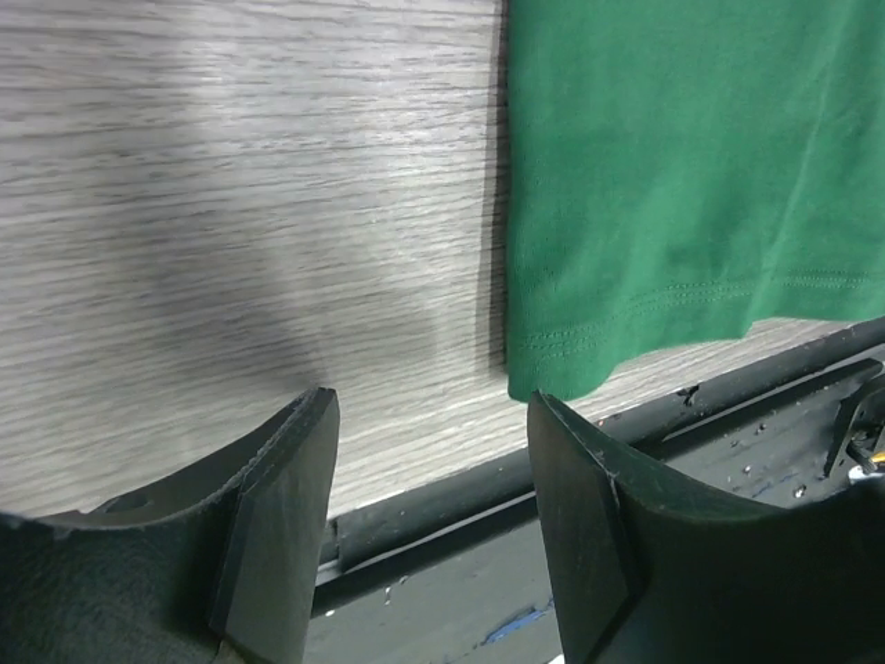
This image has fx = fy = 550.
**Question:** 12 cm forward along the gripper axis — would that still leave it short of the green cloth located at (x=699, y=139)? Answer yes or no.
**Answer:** no

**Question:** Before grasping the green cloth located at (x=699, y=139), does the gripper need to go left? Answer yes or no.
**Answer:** no

